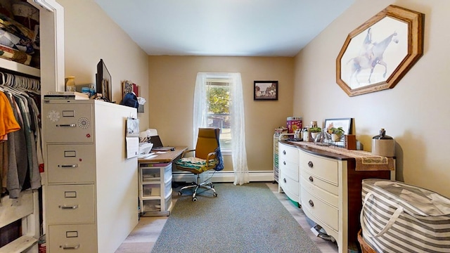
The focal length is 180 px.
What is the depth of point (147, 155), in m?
2.43
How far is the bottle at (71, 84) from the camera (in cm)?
151.5
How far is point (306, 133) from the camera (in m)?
2.61
